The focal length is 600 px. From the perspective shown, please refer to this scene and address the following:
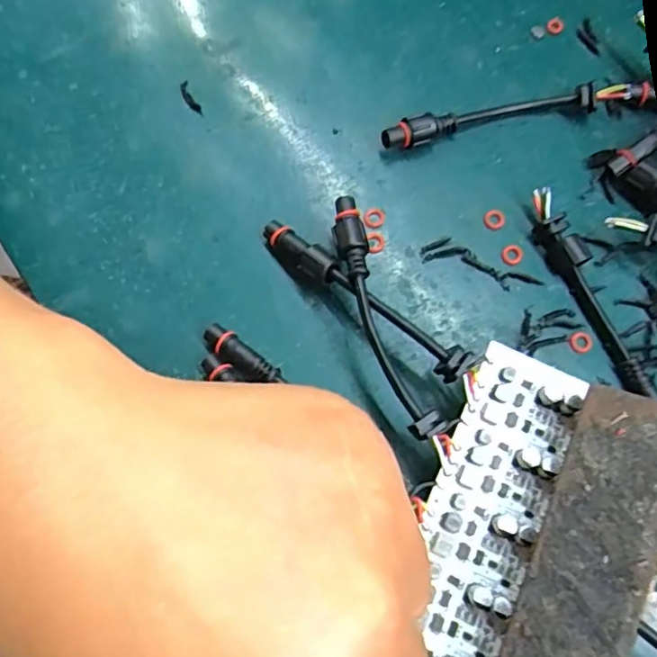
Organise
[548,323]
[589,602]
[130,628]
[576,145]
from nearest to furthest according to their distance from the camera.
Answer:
[130,628]
[589,602]
[548,323]
[576,145]

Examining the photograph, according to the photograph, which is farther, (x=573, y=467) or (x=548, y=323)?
(x=548, y=323)

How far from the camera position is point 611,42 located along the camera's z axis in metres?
0.274

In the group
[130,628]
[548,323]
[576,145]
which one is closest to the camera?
[130,628]

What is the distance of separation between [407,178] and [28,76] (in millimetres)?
171

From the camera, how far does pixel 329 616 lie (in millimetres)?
104

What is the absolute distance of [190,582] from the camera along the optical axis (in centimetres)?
10.6

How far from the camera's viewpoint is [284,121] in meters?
0.260

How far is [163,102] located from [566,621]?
0.809 ft

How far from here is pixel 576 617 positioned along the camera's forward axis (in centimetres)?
17.2

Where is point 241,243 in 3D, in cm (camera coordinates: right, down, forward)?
(-3.6, -3.5, 24.6)

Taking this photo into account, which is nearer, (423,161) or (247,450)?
(247,450)

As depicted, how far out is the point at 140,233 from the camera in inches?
9.57

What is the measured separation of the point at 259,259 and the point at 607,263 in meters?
0.144

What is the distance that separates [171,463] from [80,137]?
190 millimetres

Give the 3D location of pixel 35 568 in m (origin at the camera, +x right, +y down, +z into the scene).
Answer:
(-0.052, 0.042, 0.106)

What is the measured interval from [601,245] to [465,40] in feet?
0.369

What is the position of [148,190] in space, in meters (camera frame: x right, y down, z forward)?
(-0.075, -0.057, 0.249)

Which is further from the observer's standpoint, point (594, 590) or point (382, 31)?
point (382, 31)

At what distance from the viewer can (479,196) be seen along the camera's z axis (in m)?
0.254

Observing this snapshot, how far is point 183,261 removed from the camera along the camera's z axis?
0.243 metres

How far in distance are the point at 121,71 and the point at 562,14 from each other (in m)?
0.203

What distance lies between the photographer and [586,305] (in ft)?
0.790
